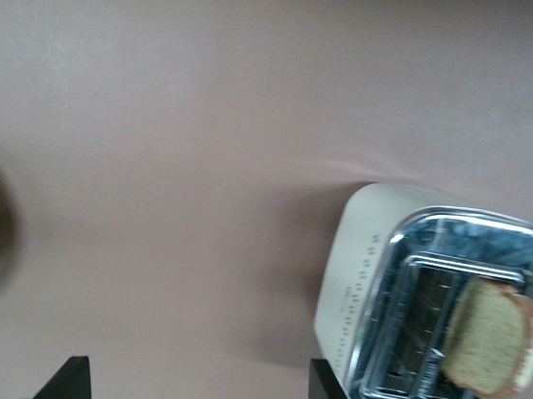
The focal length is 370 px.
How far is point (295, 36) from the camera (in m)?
0.46
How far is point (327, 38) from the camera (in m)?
0.46
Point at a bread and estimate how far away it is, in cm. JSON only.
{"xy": [489, 339], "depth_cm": 33.4}
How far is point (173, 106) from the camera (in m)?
0.48
